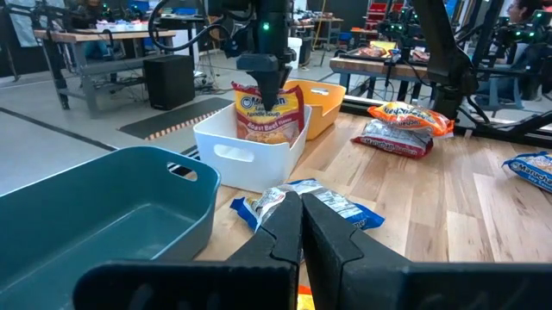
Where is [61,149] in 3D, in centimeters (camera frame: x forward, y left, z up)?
(240.5, 188.1, 7.0)

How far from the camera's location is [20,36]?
3.609m

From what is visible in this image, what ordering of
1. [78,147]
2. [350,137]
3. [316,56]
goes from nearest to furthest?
[350,137]
[78,147]
[316,56]

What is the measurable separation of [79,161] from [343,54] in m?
2.188

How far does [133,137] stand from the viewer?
2.712 m

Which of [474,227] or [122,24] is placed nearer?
[474,227]

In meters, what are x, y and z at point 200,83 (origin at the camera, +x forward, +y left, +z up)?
(4.380, 1.215, 1.156)

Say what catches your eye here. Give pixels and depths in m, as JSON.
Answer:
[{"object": "white-maroon Maruchan packet", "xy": [392, 139], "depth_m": 0.526}]

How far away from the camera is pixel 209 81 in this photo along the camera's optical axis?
4.668 meters

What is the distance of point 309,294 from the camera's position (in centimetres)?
25.1

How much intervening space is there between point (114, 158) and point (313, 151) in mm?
331

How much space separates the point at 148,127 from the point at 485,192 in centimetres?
307.3

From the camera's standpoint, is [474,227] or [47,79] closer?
[474,227]

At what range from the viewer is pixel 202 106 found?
368.1cm

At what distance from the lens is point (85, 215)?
299mm

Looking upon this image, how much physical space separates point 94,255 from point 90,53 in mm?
3661

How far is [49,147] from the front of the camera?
7.906 ft

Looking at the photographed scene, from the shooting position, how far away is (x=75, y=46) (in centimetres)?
280.0
